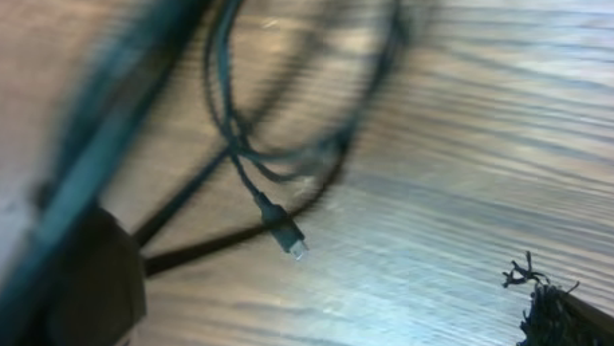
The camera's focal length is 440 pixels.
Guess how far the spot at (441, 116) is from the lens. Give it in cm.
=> 21
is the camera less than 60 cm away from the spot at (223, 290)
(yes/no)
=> yes
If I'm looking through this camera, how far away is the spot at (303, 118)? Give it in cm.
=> 24
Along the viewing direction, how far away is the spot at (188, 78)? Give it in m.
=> 0.26
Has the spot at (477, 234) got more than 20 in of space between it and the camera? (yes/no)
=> no
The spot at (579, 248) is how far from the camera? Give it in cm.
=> 20
